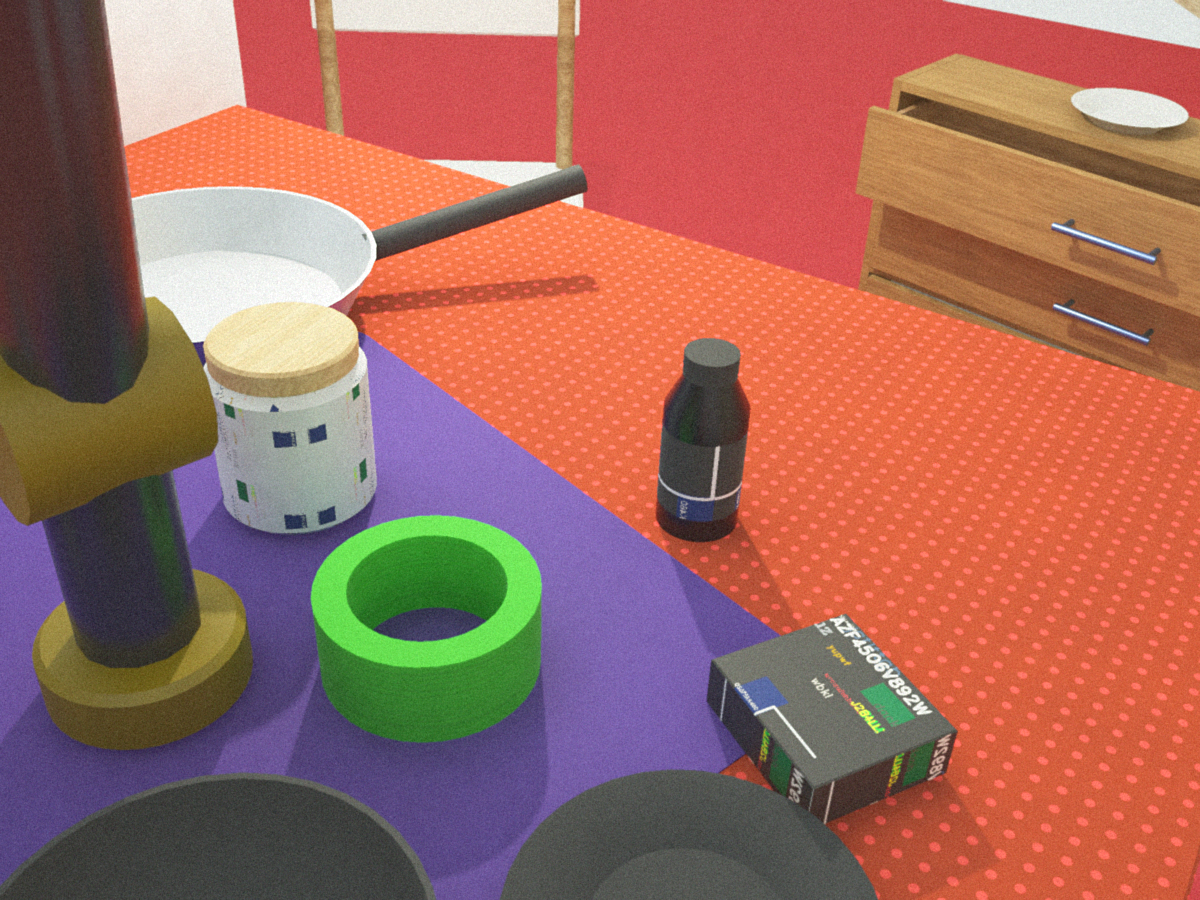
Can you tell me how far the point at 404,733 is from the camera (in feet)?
1.878

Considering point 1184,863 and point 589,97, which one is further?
point 589,97

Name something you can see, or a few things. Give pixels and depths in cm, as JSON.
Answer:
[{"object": "box", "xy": [829, 718], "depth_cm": 55.7}, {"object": "jar", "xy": [291, 417], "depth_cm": 64.5}]

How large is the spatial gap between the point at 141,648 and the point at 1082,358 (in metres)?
0.656

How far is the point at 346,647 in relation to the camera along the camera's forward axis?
0.556m

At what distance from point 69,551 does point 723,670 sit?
29.1 centimetres

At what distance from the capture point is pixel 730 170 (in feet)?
10.896

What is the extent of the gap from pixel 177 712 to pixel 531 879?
0.179m

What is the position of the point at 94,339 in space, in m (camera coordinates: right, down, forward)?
(-0.187, -0.041, 0.462)

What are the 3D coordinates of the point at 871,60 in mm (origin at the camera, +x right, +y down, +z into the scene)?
(896, -1285, 4131)

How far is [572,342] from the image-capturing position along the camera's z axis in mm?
881

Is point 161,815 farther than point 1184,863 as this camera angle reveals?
No

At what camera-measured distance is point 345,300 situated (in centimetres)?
83.9

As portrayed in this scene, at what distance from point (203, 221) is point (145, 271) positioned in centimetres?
6.1

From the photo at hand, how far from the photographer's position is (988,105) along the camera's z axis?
5.503ft

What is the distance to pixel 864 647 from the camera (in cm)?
59.5

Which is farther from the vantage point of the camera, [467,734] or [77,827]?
[467,734]

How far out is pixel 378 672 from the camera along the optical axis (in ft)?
1.814
